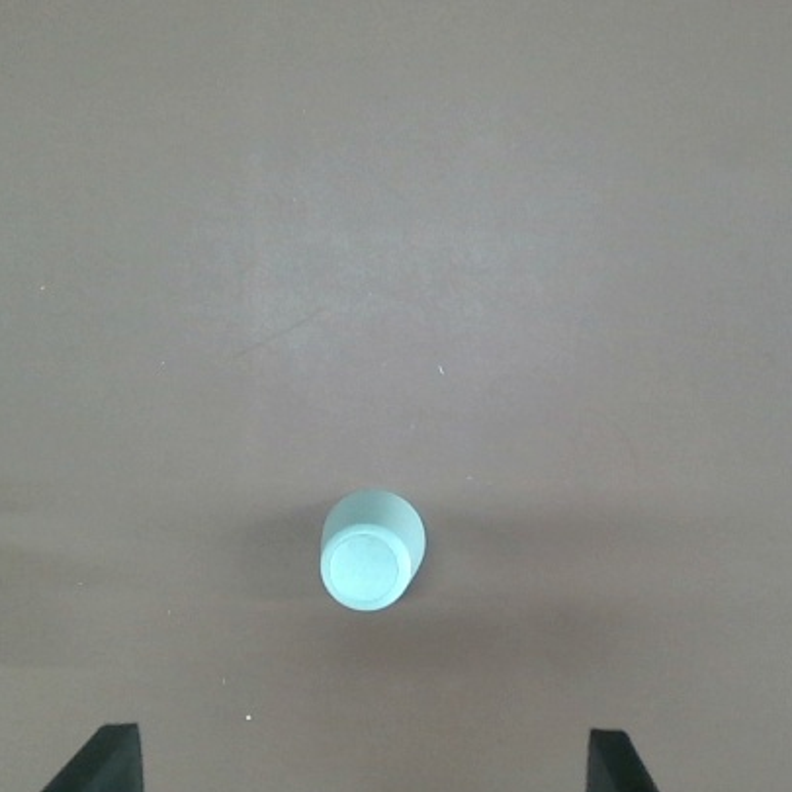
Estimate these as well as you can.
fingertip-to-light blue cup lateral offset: 1.8cm to the left
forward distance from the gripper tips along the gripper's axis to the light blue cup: 31.0cm
